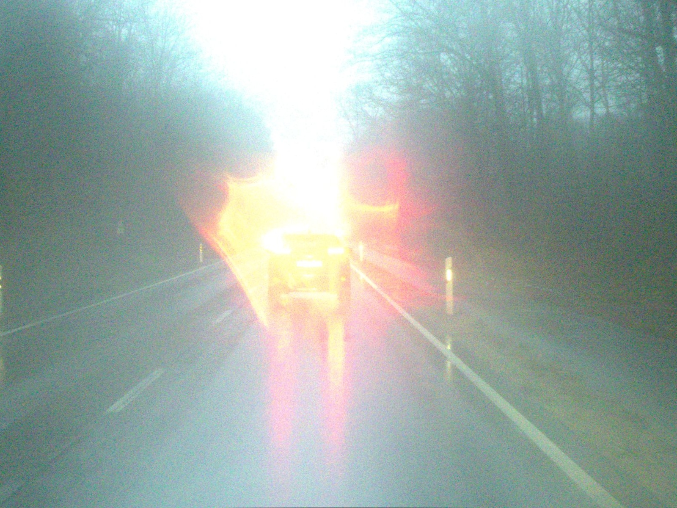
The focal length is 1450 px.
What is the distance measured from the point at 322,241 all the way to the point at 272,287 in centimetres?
138

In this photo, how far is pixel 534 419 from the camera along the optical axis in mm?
11895

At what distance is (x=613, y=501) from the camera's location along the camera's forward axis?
8321mm

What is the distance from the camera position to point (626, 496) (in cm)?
820

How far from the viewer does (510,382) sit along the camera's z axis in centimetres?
1566

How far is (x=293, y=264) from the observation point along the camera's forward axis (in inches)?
1160

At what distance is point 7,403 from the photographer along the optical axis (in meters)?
26.7

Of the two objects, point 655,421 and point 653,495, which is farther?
point 655,421

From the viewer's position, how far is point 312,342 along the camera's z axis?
96.6ft

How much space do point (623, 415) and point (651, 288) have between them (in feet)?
81.3

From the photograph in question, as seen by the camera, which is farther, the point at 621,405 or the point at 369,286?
the point at 369,286

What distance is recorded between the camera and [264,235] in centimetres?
2949

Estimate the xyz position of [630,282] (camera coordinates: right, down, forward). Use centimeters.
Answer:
(810, 80, 4028)

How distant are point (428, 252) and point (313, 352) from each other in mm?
3854

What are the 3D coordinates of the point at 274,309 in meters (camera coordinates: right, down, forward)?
(-1.30, 1.12, 29.55)

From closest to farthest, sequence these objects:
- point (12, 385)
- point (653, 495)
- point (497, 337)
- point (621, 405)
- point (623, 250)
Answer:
point (653, 495) < point (621, 405) < point (497, 337) < point (12, 385) < point (623, 250)

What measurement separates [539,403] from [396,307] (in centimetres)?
1594

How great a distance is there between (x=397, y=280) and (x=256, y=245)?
9.73 ft

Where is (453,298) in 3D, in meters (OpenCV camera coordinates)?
(2.13, 0.82, 26.86)

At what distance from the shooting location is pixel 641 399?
13.7 metres

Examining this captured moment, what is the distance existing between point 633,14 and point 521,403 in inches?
958

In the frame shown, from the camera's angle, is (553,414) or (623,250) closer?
(553,414)

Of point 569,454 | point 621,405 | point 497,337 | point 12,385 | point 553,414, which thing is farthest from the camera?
point 12,385
